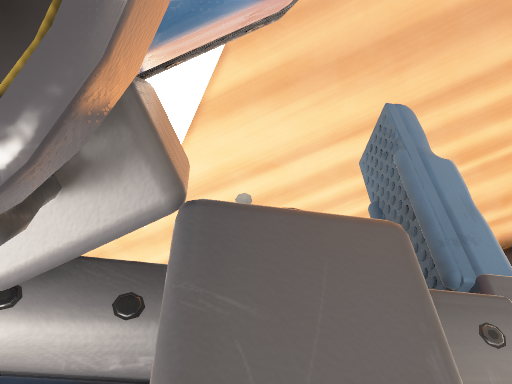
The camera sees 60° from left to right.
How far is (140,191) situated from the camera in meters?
0.061

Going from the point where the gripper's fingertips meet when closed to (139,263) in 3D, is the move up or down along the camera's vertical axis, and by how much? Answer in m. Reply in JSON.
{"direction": "down", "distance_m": 0.039}

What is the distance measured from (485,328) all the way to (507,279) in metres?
0.027

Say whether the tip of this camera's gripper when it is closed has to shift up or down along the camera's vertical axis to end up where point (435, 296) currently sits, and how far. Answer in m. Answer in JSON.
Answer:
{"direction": "down", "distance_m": 0.046}

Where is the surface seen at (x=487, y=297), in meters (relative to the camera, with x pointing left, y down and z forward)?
(-0.043, 0.020, 0.082)

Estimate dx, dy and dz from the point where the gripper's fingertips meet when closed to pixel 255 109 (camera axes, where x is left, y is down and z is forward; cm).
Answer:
(-0.4, -4.2, 21.4)

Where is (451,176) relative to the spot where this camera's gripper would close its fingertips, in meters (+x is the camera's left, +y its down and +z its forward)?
(-0.060, 0.023, -0.030)

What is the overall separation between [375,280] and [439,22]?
335 mm

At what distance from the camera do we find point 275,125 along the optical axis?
384mm

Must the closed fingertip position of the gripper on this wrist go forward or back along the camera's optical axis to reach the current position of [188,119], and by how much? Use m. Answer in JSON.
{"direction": "forward", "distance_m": 0.210}

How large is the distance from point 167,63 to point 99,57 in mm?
64

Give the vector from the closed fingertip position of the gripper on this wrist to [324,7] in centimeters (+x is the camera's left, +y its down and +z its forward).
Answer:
(-5.3, -10.3, 15.7)

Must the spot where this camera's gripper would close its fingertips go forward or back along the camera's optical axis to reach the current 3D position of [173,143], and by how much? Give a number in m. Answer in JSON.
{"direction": "back", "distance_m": 0.079}

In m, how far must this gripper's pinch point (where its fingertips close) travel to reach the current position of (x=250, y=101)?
0.213

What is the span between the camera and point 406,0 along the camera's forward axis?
316 millimetres

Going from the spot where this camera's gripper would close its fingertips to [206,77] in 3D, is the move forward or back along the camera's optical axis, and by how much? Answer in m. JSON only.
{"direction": "forward", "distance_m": 0.183}

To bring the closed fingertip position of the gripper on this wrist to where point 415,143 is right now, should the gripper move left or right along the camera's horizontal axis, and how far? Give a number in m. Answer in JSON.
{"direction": "right", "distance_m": 0.054}

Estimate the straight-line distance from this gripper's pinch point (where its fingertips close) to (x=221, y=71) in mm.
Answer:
197

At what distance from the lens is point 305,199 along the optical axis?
1.502 ft

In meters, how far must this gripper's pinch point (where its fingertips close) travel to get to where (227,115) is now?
0.219
